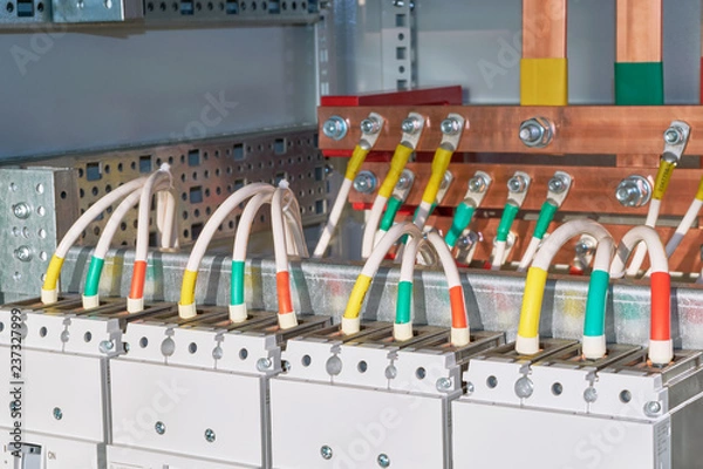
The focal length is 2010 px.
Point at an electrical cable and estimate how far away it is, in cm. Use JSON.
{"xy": [656, 286], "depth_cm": 105.0}
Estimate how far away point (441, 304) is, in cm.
115.5
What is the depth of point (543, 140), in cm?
138.0
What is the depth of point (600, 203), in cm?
139.7
